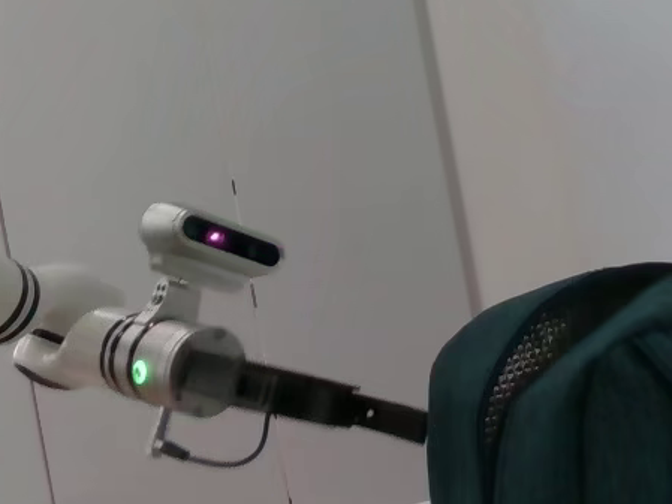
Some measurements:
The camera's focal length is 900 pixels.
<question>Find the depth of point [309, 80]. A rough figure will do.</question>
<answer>Its depth is about 1.41m.</answer>
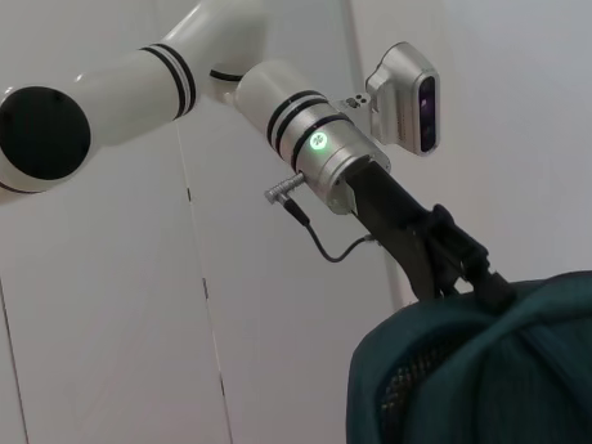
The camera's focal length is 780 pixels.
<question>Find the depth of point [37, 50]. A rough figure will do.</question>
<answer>Its depth is about 1.40m.</answer>
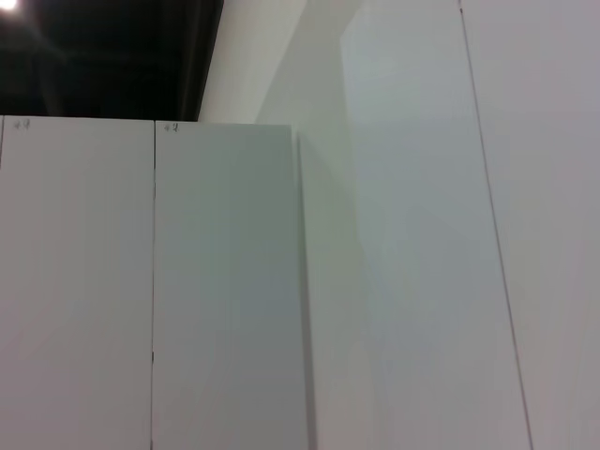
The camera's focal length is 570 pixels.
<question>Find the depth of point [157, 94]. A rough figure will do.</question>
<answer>Its depth is about 3.73m.</answer>
